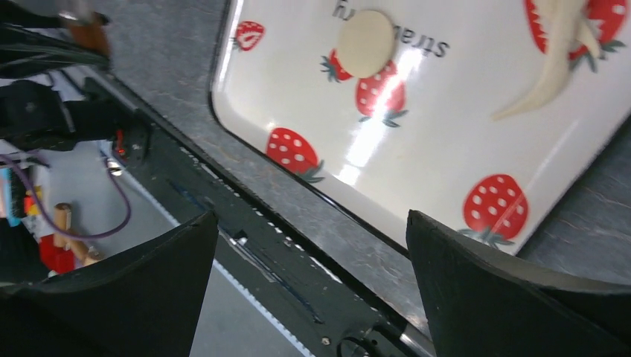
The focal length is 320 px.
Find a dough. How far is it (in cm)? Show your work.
Pixel: (367, 42)
Endpoints: (342, 66), (389, 20)
Size in the image = sqrt((389 - 342)**2 + (66 - 20)**2) = 66 px
True size ~ 5.4 cm
Depth = focal length * true size / size in the image = 320 * 5.4 / 66 = 26.2 cm
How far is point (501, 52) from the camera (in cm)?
22.6
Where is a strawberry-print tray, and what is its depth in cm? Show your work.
Pixel: (395, 139)
Endpoints: (223, 127), (617, 127)
Size in the image = 617 - 223 = 394 px
True size ~ 34.5 cm
Depth = focal length * true size / size in the image = 320 * 34.5 / 394 = 28.0 cm
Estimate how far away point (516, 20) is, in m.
0.218
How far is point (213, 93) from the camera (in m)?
0.381
